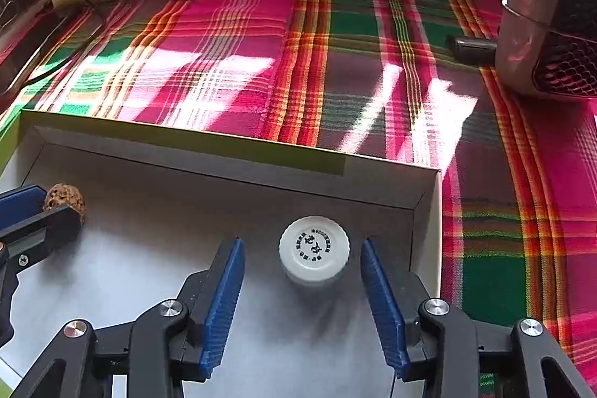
Q1. Looking at the picture, would you say the plaid cloth seen at (567, 227) is left or right of the white cap seen at (315, 243)?
A1. right

Q2. Is the white cap seen at (315, 243) wider than 50 mm in width? Yes or no?
A2. no

